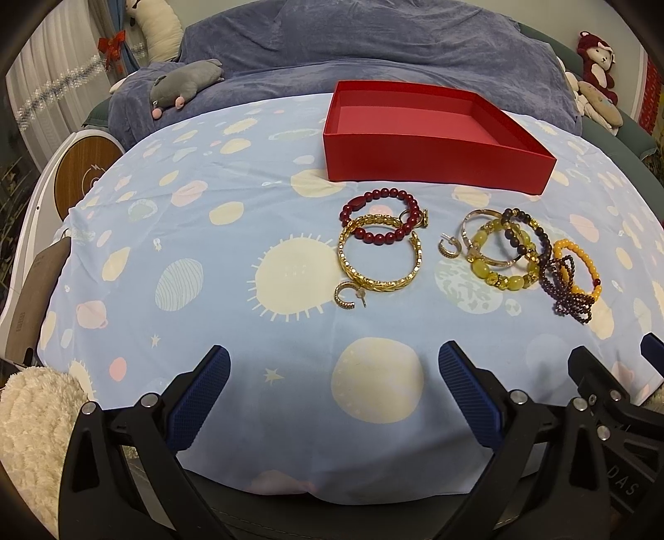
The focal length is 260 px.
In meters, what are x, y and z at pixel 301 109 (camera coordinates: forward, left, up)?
(0.381, 0.053, 0.280)

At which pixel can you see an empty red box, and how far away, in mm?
(436, 162), 202 mm

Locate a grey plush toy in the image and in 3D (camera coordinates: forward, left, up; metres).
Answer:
(183, 83), at (0.744, 0.648, 0.807)

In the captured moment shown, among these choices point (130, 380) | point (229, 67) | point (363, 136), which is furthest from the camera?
point (229, 67)

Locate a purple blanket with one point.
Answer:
(374, 46)

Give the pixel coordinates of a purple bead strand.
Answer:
(571, 305)

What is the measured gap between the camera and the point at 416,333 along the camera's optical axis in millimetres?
138

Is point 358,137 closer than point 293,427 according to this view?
No

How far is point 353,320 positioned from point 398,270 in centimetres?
4.6

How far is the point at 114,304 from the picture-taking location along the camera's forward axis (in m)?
0.164

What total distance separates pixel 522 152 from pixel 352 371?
0.239 metres

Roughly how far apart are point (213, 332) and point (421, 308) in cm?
13.1

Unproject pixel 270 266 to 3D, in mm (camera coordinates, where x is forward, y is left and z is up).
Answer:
(175, 43, 2)

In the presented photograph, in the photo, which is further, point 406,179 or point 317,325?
point 406,179

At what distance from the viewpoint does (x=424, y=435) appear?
0.337 feet

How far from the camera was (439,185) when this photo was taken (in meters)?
0.216

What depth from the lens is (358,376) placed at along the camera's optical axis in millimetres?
127

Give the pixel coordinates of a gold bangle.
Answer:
(380, 287)

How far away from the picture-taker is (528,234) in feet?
0.579

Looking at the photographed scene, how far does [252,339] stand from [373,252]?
0.099 meters

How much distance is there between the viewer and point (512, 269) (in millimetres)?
157

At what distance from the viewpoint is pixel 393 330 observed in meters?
0.141

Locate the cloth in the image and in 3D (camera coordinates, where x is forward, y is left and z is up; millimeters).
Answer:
(208, 233), at (203, 109, 32)
